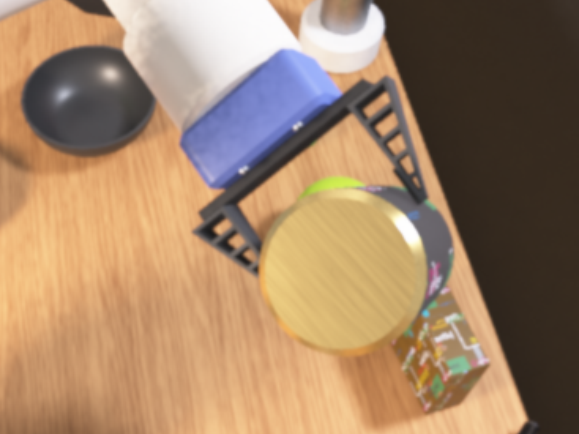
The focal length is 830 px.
Would the box seen at [440, 355] be more than 80 centimeters from the camera in this shot? Write 1 for yes and 0 for no.
0
how far away is the spot at pixel [336, 14] from the camera in this shot
Measure in cm. Answer in a sentence.
The camera sees the spot at pixel [336, 14] at a depth of 78.7 centimeters.
Depth of the spot at pixel [336, 37] from the viewer (cm)? Answer in a sentence.
Measured from the camera, the spot at pixel [336, 37] is 80.5 centimeters away.
the depth at the spot at pixel [332, 329] (cm)? Answer in a sentence.
By my estimate, the spot at pixel [332, 329] is 36.6 centimeters from the camera.
Checking: how far is the spot at pixel [253, 316] from my camera right now (cm)? Answer in a sentence.
In camera coordinates, the spot at pixel [253, 316] has a depth of 67.3 centimeters.
